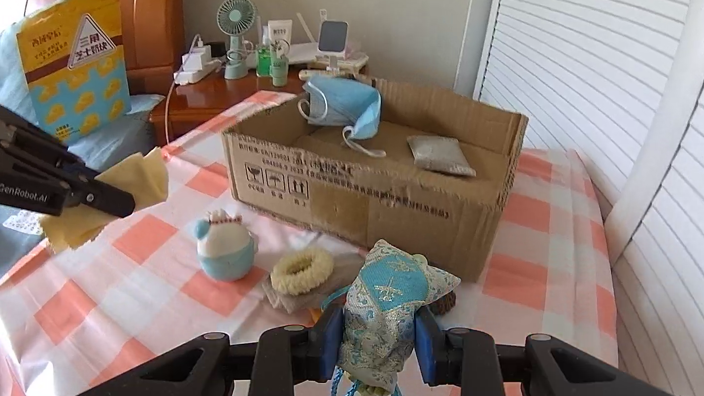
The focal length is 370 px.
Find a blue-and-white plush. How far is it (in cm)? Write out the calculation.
Pixel: (225, 245)
Edges: (221, 209), (231, 281)
Apparent size = sqrt((231 - 221)^2 + (281 - 209)^2) = 73 px
Physical size ≈ 5.6 cm
Depth = focal length * physical size / apparent size = 370 * 5.6 / 73 = 28.4 cm
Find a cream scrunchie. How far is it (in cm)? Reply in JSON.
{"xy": [302, 268], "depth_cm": 27.0}
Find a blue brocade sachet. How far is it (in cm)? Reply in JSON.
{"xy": [390, 300], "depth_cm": 13.3}
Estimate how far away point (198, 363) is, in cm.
7.2
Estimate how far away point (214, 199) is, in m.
0.365
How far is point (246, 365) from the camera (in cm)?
8.6
